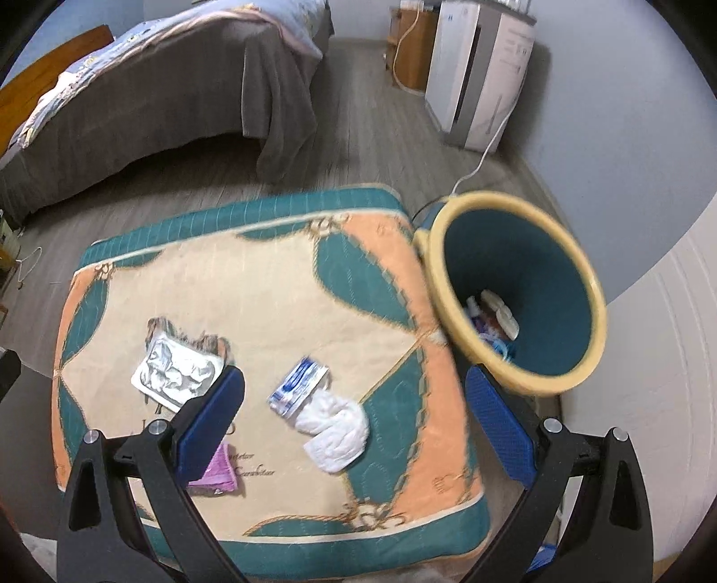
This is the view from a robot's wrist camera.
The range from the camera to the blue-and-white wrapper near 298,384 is 0.217m.
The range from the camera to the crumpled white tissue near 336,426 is 0.194m.
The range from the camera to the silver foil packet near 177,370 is 0.217m.
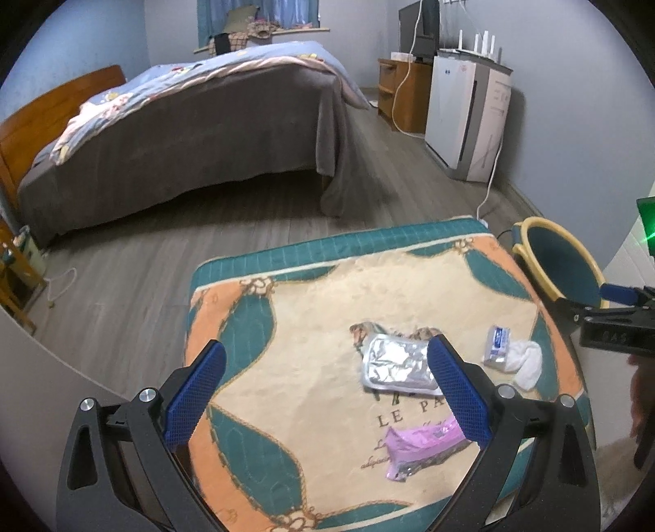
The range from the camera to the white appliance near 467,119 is 0.788m.
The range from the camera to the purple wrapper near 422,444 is 0.183m.
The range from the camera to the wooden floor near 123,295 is 0.615m.
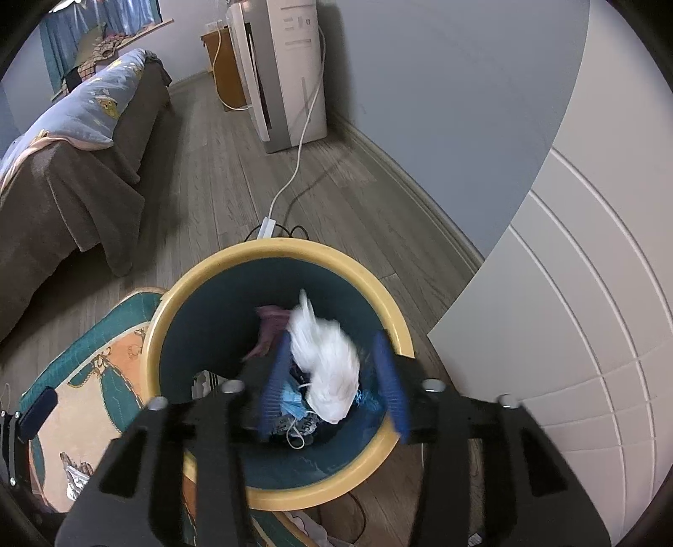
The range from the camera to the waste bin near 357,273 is 0.244m.
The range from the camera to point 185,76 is 1.846m.
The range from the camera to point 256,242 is 0.267m.
